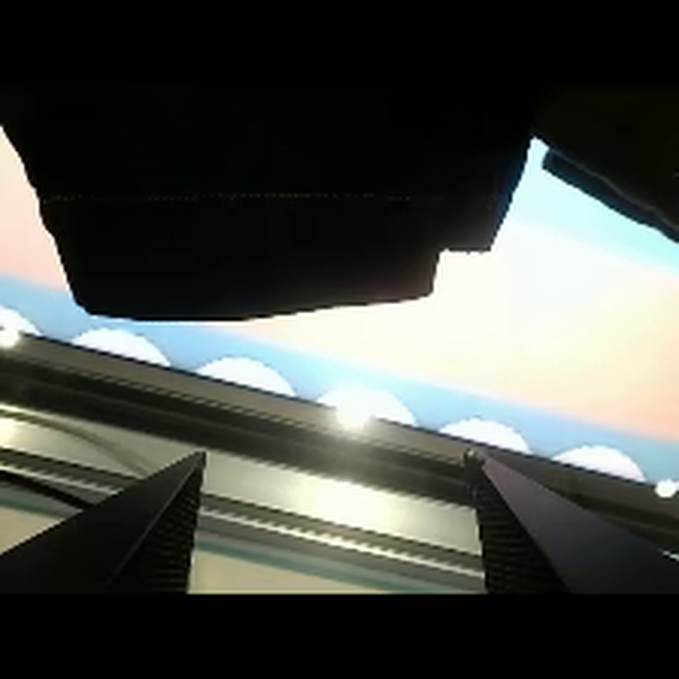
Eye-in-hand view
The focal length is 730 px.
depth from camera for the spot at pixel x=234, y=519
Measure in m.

0.362m.

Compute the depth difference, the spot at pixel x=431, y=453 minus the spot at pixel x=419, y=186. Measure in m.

0.126m.

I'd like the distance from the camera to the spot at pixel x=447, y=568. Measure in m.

0.363m.

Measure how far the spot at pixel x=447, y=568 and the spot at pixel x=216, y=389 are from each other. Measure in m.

0.146m.

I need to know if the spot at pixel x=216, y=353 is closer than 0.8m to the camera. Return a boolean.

True

